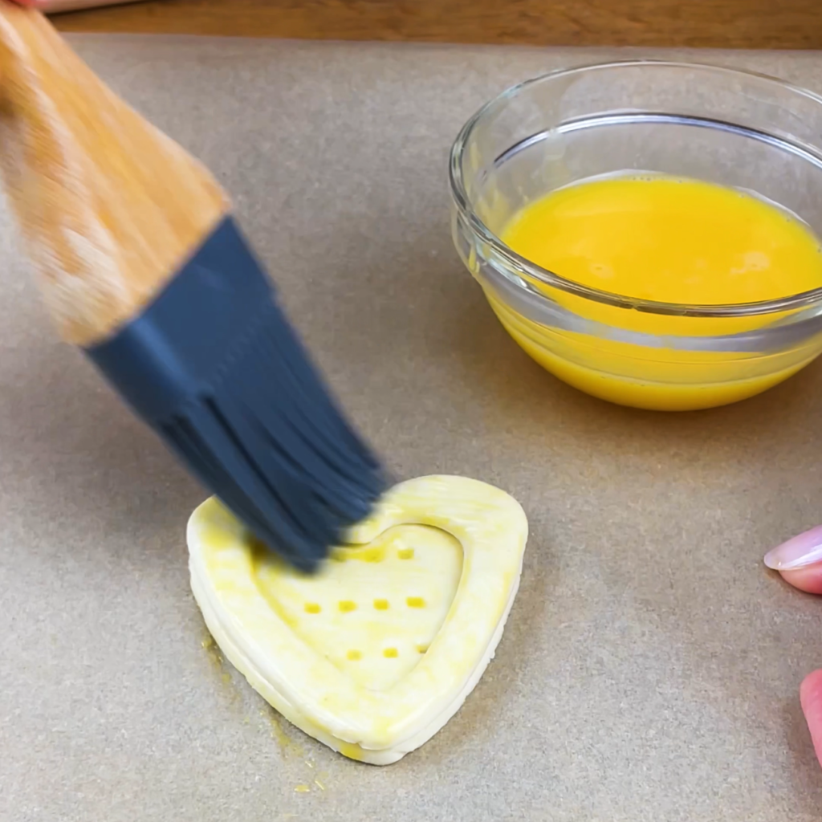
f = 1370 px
I'd like the distance from the camera to the black silicone bristle seen at (245, 404). In cm, please. No need to be exact.
=> about 25 cm
how long is the thing, the black silicone bristle seen at (245, 404)
In cm, please. No need to be exact.
=> about 6 cm
Before the grasp: does the black silicone bristle seen at (245, 404) fit within a 1 cm grip aperture? Write 1 for yes and 0 for no.
=> 0
